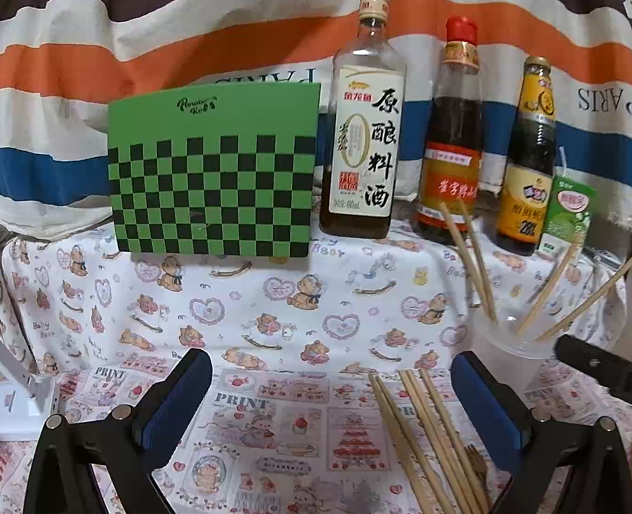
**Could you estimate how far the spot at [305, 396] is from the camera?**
Maybe 261 millimeters.

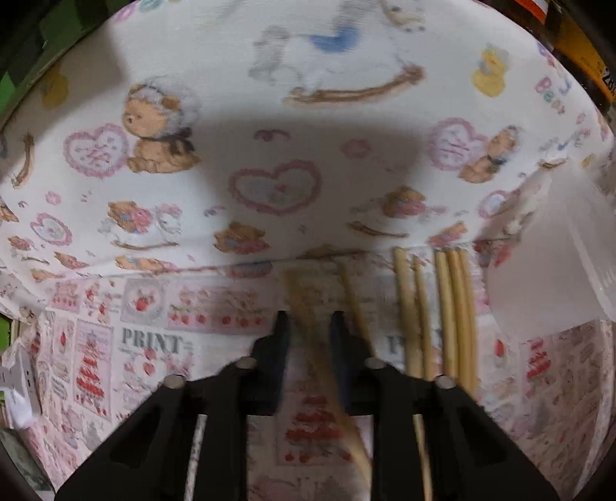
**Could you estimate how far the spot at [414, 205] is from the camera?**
Maybe 105 millimeters.

